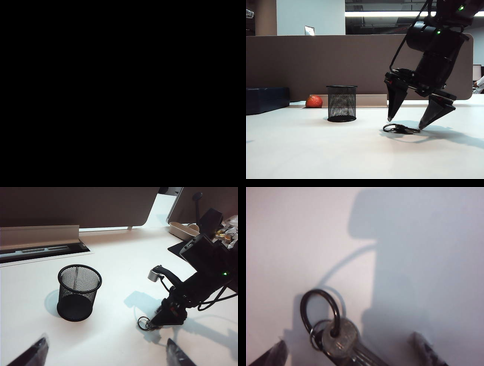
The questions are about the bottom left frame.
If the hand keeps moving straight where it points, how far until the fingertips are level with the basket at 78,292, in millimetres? 205 mm
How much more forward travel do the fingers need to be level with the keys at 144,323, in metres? 0.258 m
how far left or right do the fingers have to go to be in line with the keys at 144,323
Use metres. 0.063 m right
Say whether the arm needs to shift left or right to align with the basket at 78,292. left
